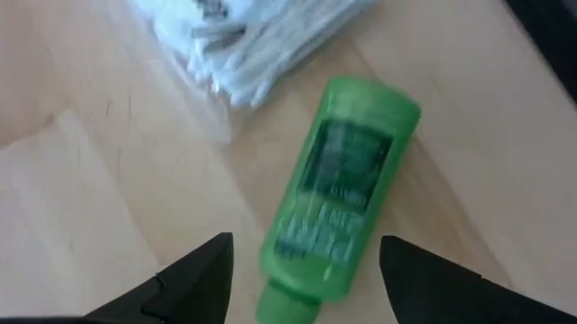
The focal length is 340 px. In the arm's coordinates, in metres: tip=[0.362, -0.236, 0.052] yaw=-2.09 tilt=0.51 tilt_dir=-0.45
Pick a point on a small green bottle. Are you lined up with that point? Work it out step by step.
Small green bottle: pixel (337, 197)
Spot straight below the gripper: (306, 247)
Offset right in the image ≈ 0.011 m
Offset up in the image ≈ 0.018 m
Image right, in the arm's axes = (cos(yaw), sin(yaw)) = (cos(-2.09), sin(-2.09)) = (-0.496, -0.868)
Image up, in the arm's axes = (-sin(yaw), cos(yaw)) = (0.868, -0.496)
Move = offset right × image right + offset up × image up = 0.011 × (-0.496, -0.868) + 0.018 × (0.868, -0.496) = (0.010, -0.018) m
Goal = tip + move = (0.362, -0.236) + (0.010, -0.018) = (0.372, -0.254) m
Length of the move = √(0.010² + (-0.018)²) = 0.021 m
Lined up (within 0.02 m)? 0.021 ≥ 0.02, so no
